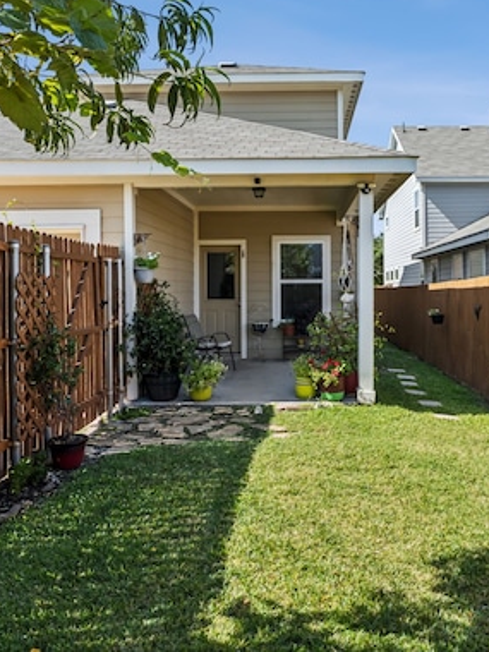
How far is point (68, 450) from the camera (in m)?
4.598
